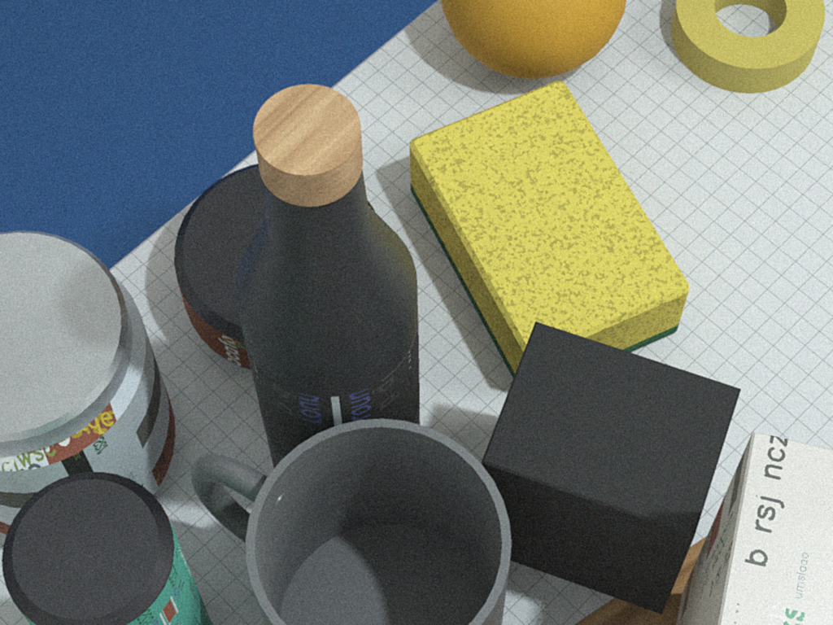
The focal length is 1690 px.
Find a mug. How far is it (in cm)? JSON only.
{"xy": [368, 528], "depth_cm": 65.4}
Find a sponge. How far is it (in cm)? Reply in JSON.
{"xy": [545, 226], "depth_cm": 67.5}
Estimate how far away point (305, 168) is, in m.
0.463
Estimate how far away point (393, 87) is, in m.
0.752
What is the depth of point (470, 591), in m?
0.643
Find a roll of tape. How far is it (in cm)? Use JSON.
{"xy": [743, 54], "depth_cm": 73.6}
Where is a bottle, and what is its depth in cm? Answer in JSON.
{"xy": [324, 280], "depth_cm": 51.3}
